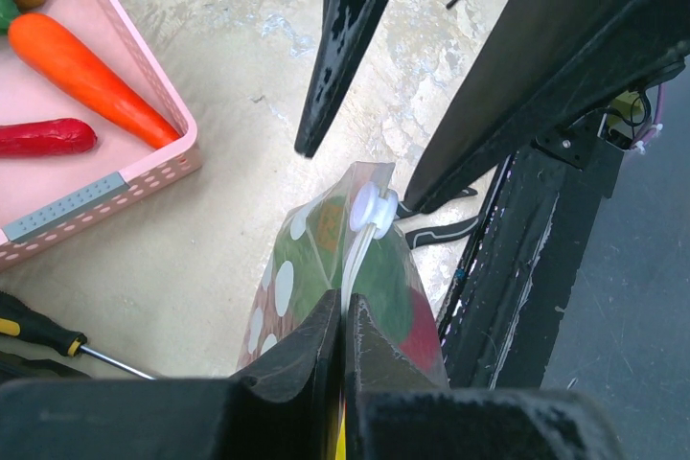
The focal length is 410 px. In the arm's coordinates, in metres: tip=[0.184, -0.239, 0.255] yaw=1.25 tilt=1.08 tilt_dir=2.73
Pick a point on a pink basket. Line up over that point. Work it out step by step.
Pink basket: at (28, 192)
Where the gripper would land: (313, 317)
Gap right in the image: about -0.249 m
Gap up in the image: about 0.103 m
Image right, in the arm's axes = (cos(yaw), sin(yaw)) = (cos(1.25), sin(1.25)) = (0.315, 0.949)
Image up, in the arm's axes = (-sin(yaw), cos(yaw)) = (-0.949, 0.315)
Move = gap right * image right + gap up * image up = -0.249 * (0.315, 0.949) + 0.103 * (-0.949, 0.315) = (-0.176, -0.204) m
New position = tip + move = (0.184, -0.239) + (-0.176, -0.204) = (0.008, -0.443) m
Distance to move = sqrt((-0.176)^2 + (-0.204)^2) = 0.269 m
Already lined up (within 0.02 m)? 0.269 >= 0.02, so no
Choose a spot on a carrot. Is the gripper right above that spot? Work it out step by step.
Carrot: at (47, 47)
Where the gripper would land: (313, 317)
Gap right in the image: about -0.230 m
Gap up in the image: about 0.217 m
Image right, in the arm's axes = (cos(yaw), sin(yaw)) = (cos(1.25), sin(1.25)) = (0.315, 0.949)
Image up, in the arm's axes = (-sin(yaw), cos(yaw)) = (-0.949, 0.315)
Move = gap right * image right + gap up * image up = -0.230 * (0.315, 0.949) + 0.217 * (-0.949, 0.315) = (-0.278, -0.150) m
New position = tip + move = (0.184, -0.239) + (-0.278, -0.150) = (-0.094, -0.389) m
Distance to move = sqrt((-0.278)^2 + (-0.150)^2) = 0.316 m
Lined up (within 0.02 m)? 0.316 >= 0.02, so no
